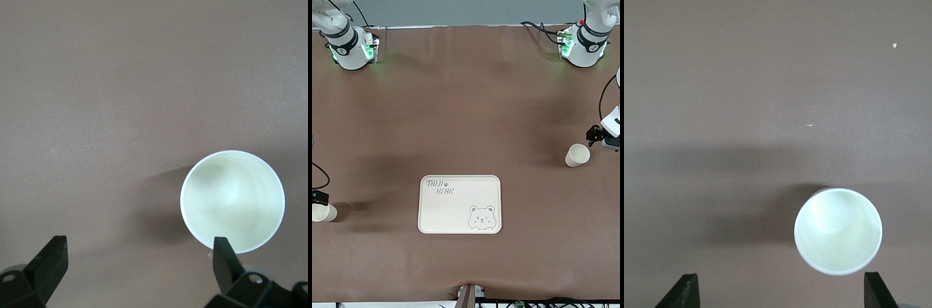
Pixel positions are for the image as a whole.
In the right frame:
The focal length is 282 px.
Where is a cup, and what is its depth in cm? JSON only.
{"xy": [838, 230], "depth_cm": 31.6}
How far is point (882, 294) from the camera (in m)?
0.123
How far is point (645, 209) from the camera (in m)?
0.329
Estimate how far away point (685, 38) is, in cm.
31.0
